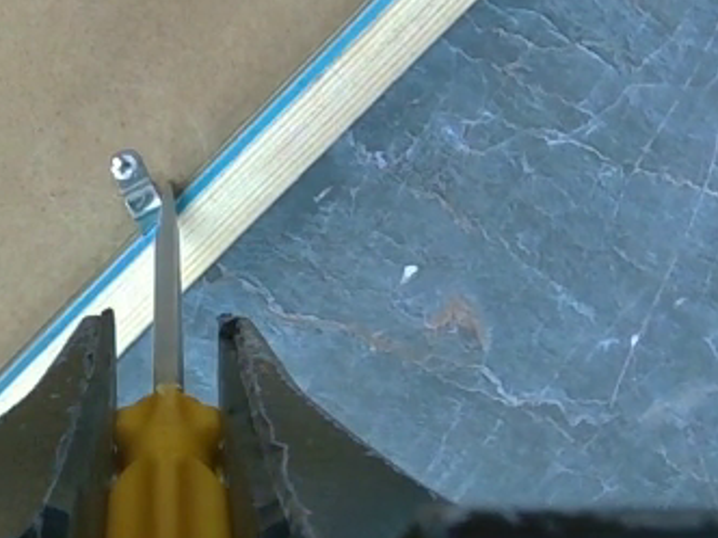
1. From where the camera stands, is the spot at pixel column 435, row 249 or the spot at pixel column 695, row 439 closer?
The spot at pixel column 435, row 249
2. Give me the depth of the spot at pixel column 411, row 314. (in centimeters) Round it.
26 cm
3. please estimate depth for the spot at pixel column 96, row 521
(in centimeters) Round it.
8 cm
